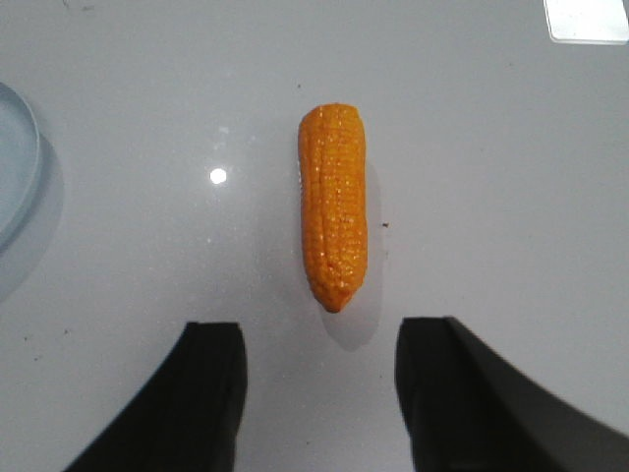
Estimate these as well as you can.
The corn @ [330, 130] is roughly 3.7 centimeters across.
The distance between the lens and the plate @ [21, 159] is 34.6 centimeters.
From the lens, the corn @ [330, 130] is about 29.7 centimeters away.
